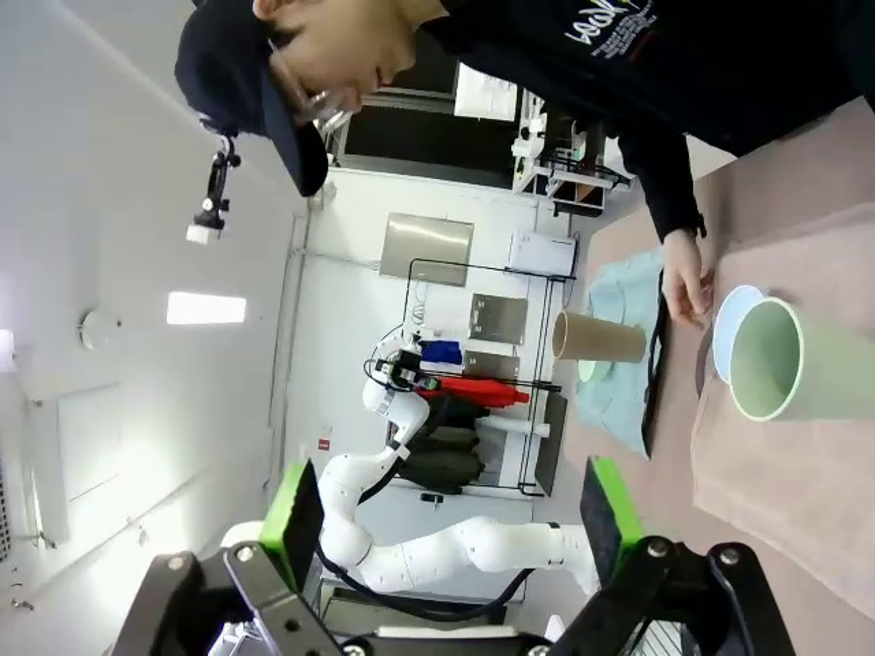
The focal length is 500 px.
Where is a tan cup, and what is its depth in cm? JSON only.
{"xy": [581, 338], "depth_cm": 82.9}
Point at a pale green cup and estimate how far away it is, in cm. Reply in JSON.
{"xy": [818, 356], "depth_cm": 27.2}
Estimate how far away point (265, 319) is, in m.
3.81
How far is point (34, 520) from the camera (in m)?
1.42
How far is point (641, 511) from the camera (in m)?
0.76
